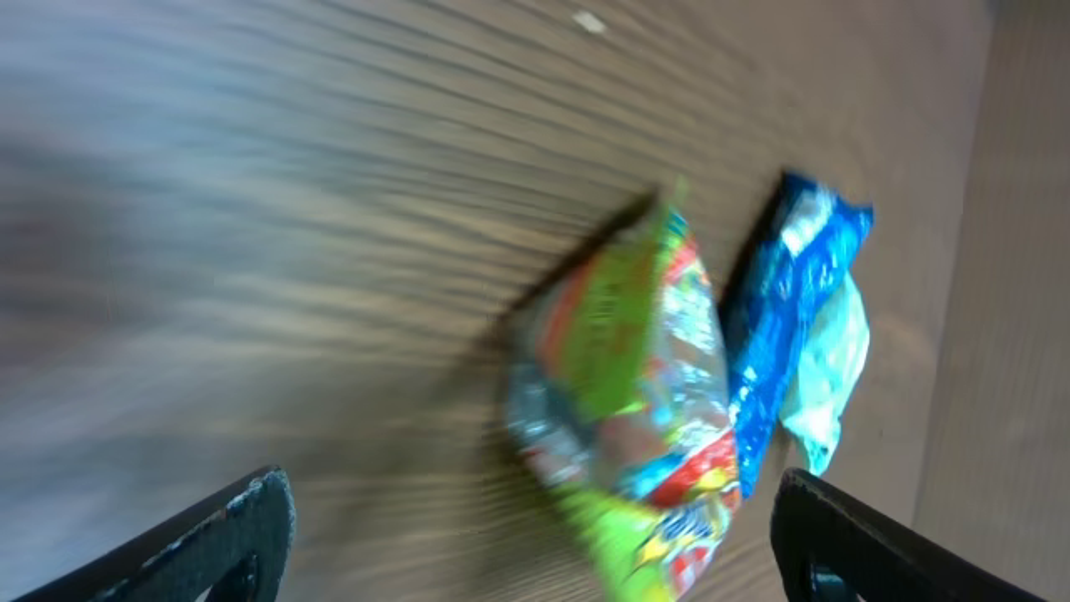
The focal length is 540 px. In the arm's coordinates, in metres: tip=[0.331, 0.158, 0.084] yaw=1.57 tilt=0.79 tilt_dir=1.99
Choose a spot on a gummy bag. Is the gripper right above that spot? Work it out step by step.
Gummy bag: pixel (619, 395)
Spot straight below the gripper: (324, 384)
Error right in the picture ≈ 0.076 m
Error up in the picture ≈ -0.008 m
Picture right, in the arm's axes = (cos(yaw), sin(yaw)) = (cos(1.57), sin(1.57)) = (0.001, 1.000)
Picture up, in the arm's axes = (-sin(yaw), cos(yaw)) = (-1.000, 0.001)
Move = error right * picture right + error up * picture up = 0.076 * (0.001, 1.000) + (-0.008) * (-1.000, 0.001) = (0.008, 0.076) m
New position = tip + move = (0.331, 0.158) + (0.008, 0.076) = (0.339, 0.234) m
Length of the move = sqrt(0.008^2 + 0.076^2) = 0.076 m
Lined up (within 0.02 m)? 0.076 >= 0.02, so no
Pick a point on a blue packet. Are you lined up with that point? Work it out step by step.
Blue packet: pixel (808, 249)
Spot straight below the gripper: (324, 384)
Error right in the picture ≈ 0.250 m
Error up in the picture ≈ 0.035 m
Picture right, in the arm's axes = (cos(yaw), sin(yaw)) = (cos(1.57), sin(1.57)) = (0.001, 1.000)
Picture up, in the arm's axes = (-sin(yaw), cos(yaw)) = (-1.000, 0.001)
Move = error right * picture right + error up * picture up = 0.250 * (0.001, 1.000) + 0.035 * (-1.000, 0.001) = (-0.035, 0.250) m
New position = tip + move = (0.331, 0.158) + (-0.035, 0.250) = (0.296, 0.408) m
Length of the move = sqrt((-0.035)^2 + 0.250^2) = 0.252 m
Lined up (within 0.02 m)? 0.252 >= 0.02, so no
